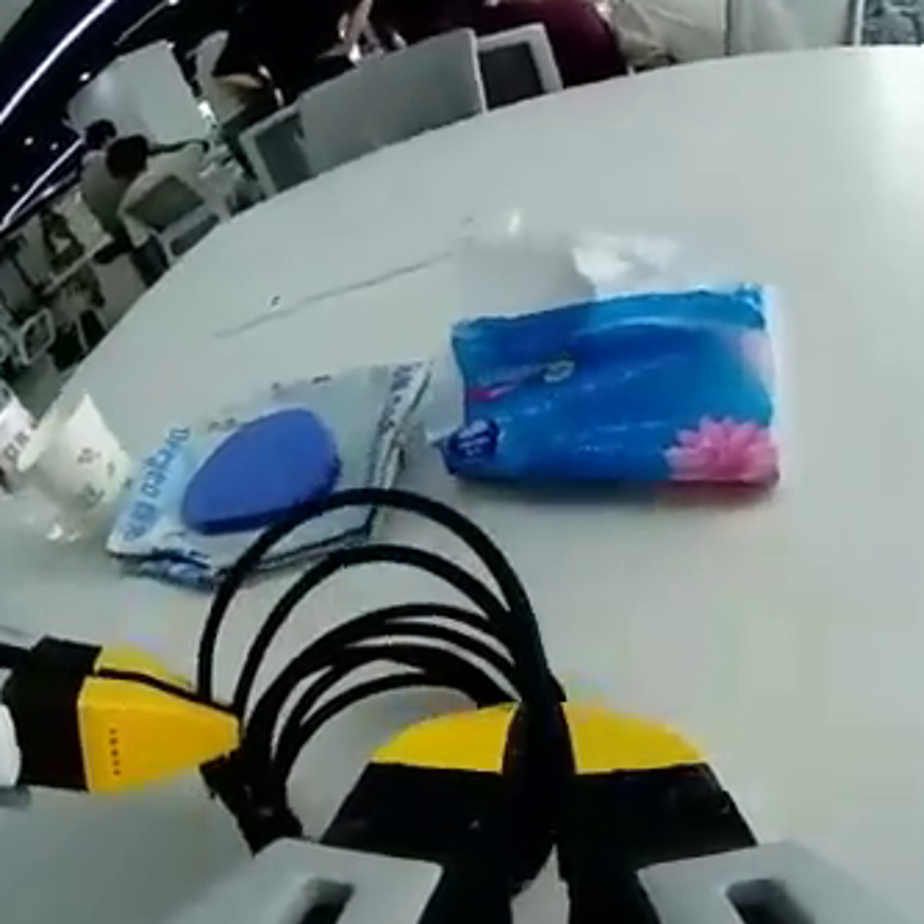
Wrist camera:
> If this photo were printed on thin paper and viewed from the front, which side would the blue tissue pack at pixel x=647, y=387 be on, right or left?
right
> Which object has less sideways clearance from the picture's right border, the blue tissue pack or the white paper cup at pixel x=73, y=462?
the blue tissue pack
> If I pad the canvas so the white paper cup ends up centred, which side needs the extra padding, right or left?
left
